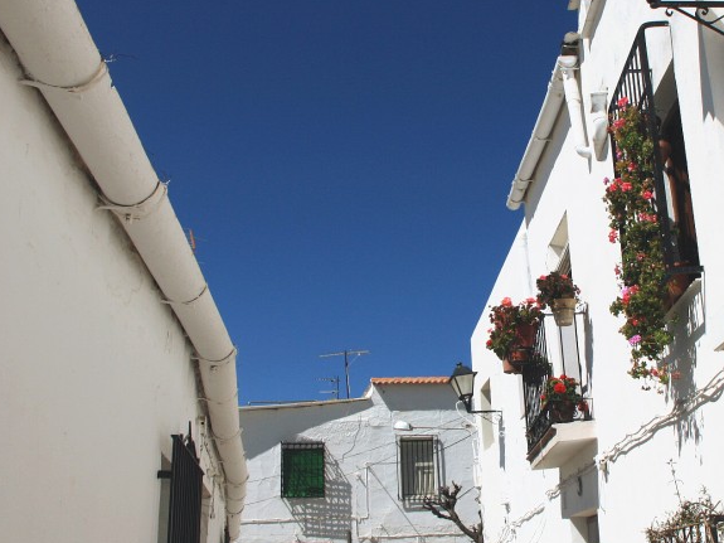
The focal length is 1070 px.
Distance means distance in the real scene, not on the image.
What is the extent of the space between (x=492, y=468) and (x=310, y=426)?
1120 centimetres

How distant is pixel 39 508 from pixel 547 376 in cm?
632

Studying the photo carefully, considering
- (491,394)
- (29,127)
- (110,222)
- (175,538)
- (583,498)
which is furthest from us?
(491,394)

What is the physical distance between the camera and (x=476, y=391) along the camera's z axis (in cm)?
1634

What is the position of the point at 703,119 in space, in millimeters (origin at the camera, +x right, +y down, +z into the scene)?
(1857, -831, 5647)

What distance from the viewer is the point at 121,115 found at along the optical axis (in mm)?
4607

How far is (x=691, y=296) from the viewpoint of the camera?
613cm

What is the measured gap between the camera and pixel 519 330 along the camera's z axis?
1015 cm

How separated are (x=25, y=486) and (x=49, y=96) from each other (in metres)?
1.47

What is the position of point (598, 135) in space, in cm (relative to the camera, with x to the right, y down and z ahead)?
(179, -103, 791)

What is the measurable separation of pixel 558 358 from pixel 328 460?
1623 cm

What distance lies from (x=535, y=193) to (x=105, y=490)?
7394 mm

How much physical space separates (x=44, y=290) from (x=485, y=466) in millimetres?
12442

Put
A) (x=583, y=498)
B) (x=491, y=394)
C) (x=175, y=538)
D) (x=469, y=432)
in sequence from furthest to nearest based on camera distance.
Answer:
(x=469, y=432), (x=491, y=394), (x=583, y=498), (x=175, y=538)

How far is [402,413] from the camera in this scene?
86.3 feet

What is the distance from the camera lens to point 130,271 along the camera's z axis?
19.6 ft

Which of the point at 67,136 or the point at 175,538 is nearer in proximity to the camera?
the point at 67,136

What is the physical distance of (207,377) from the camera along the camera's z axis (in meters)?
8.58

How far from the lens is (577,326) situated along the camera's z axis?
9434 millimetres

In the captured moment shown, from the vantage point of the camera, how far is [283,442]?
2571cm

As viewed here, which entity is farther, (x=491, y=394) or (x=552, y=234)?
(x=491, y=394)

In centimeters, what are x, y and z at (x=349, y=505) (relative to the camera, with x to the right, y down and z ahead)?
(-27, 551, 2528)

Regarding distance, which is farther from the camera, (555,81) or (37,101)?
(555,81)
